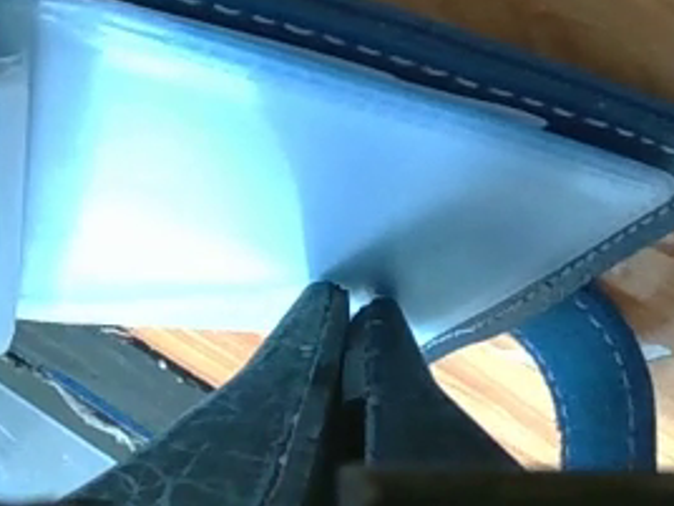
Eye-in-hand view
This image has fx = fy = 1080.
(1) I need the actual distance from pixel (453, 424) to pixel (506, 124), not the on-screen one.
Solution: Estimated: 2.8 cm.
(2) Check whether the distance from the camera to pixel (592, 185) exceeds 20 cm. Reply YES or NO.
Solution: NO
(3) If you measured straight from pixel (197, 504) to pixel (592, 185) with a ruler, what would you get?
Solution: Roughly 4.9 cm in a straight line.
(4) Which is at a greater distance from the camera, pixel (197, 504) or pixel (506, 124)?
Solution: That's pixel (506, 124).
(5) Depth check: which is nearer the camera, pixel (212, 353) or pixel (144, 129)?
Solution: Pixel (144, 129), I think.
(6) Distance between pixel (541, 167) and pixel (144, 129) please
Solution: Close to 4.1 cm.
